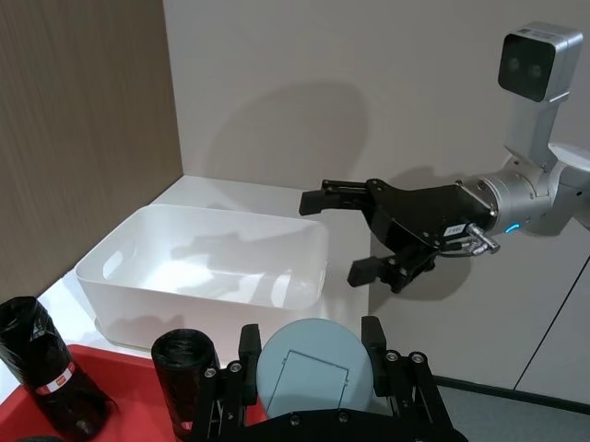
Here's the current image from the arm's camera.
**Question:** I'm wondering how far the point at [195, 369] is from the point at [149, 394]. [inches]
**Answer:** 6.6 in.

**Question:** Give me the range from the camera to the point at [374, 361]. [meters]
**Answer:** 0.159 m.

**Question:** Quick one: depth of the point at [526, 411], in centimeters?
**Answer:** 110.8 cm.

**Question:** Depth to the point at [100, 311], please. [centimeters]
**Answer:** 44.0 cm.

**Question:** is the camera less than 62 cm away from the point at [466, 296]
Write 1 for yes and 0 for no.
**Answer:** 0

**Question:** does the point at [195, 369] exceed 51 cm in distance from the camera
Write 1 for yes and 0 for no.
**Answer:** 0

